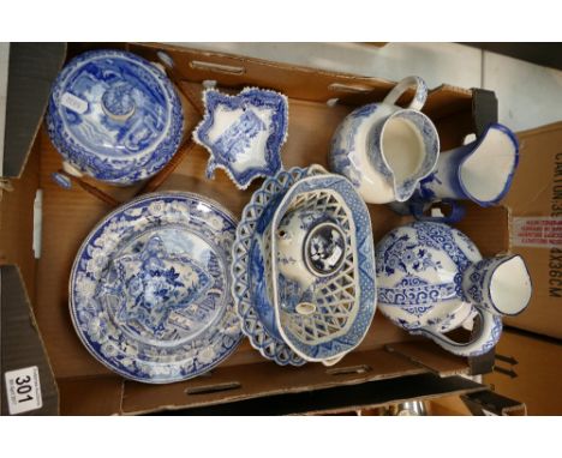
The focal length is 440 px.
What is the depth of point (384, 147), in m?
0.72
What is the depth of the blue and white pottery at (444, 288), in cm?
73.3
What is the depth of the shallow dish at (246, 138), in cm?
77.2
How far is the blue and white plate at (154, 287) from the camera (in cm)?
74.8
